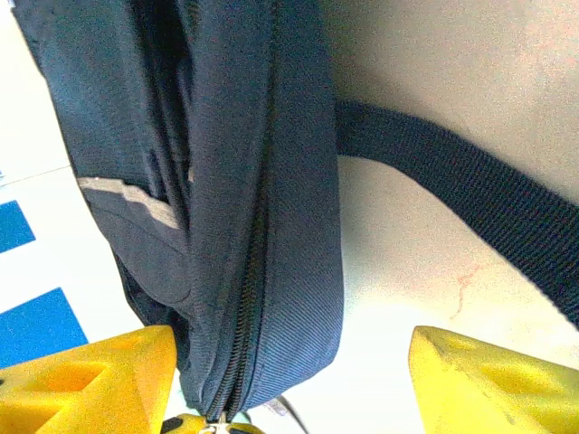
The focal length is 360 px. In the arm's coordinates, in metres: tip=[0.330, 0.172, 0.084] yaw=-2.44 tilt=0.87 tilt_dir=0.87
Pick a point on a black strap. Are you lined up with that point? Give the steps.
Black strap: at (452, 181)
Where the gripper would land if lowered vertically: (433, 242)
Gap right in the picture ≈ 0.001 m
Gap up in the picture ≈ 0.026 m
Picture right, in the arm's axes = (cos(yaw), sin(yaw)) = (cos(-2.44), sin(-2.44)) = (-0.764, -0.645)
Picture up, in the arm's axes = (-sin(yaw), cos(yaw)) = (0.645, -0.764)
Move = gap right * picture right + gap up * picture up = 0.001 * (-0.764, -0.645) + 0.026 * (0.645, -0.764) = (0.016, -0.021) m
Goal = tip + move = (0.330, 0.172) + (0.016, -0.021) = (0.346, 0.151) m
Distance to move = sqrt(0.016^2 + (-0.021)^2) = 0.026 m
Lined up (within 0.02 m)? 0.026 >= 0.02, so no
